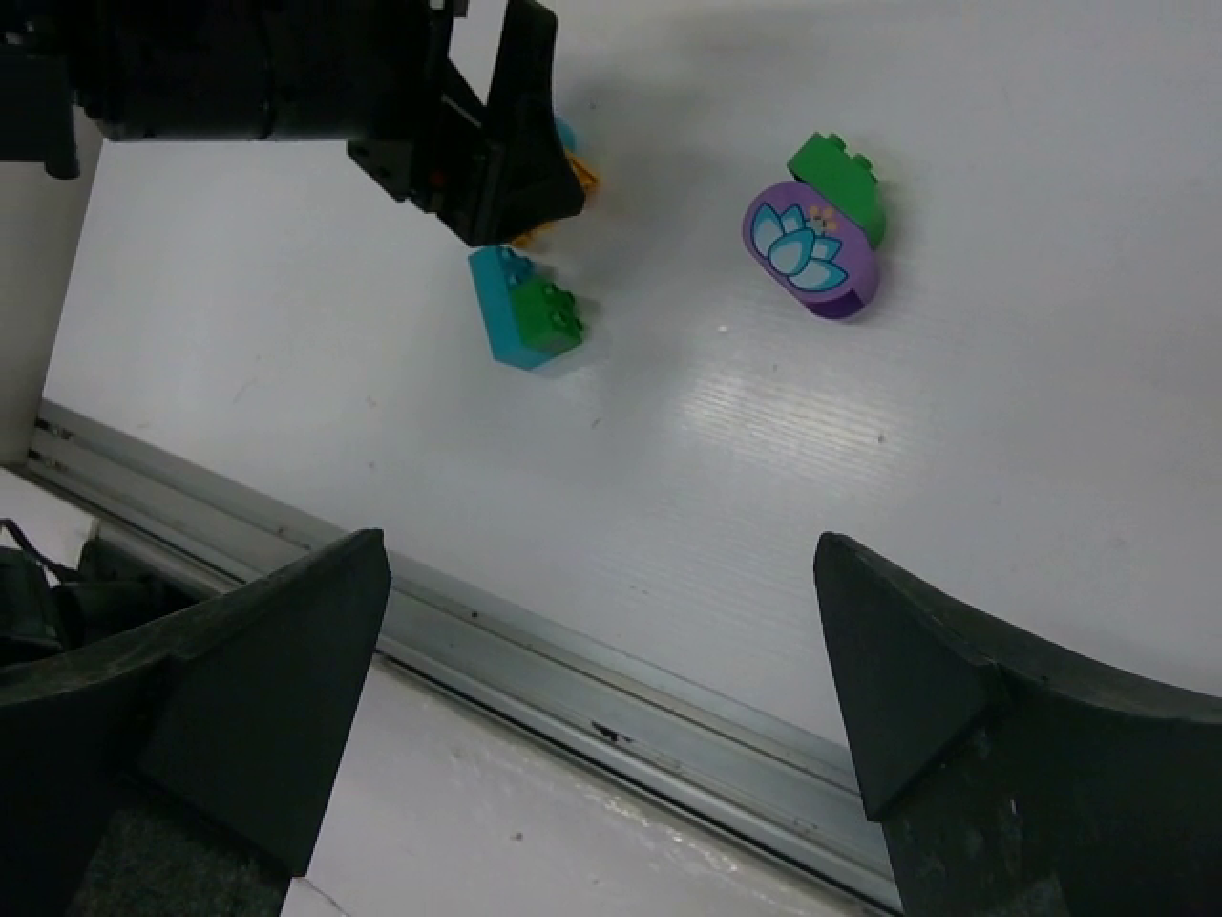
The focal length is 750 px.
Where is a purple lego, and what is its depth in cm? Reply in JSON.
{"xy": [816, 253], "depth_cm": 32.2}
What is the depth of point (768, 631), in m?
0.348
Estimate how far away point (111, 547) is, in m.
0.578
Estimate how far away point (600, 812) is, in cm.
37.3
